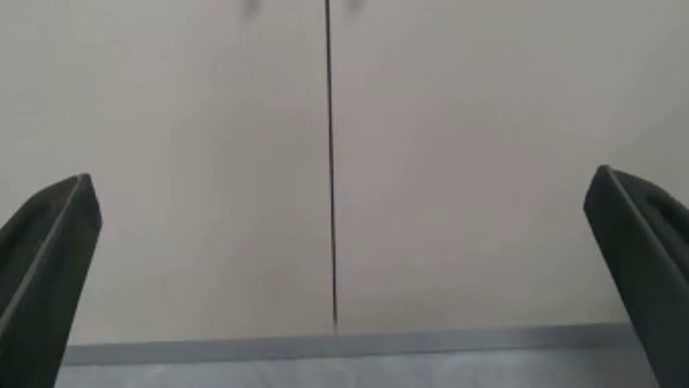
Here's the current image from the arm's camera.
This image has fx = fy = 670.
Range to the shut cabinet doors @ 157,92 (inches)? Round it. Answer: 21
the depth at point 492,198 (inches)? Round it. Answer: 25
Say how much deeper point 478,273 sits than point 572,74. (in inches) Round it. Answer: 6
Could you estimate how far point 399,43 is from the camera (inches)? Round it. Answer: 20
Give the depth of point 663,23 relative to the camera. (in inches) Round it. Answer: 20
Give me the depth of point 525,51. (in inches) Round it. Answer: 21
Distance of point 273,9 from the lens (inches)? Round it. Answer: 19
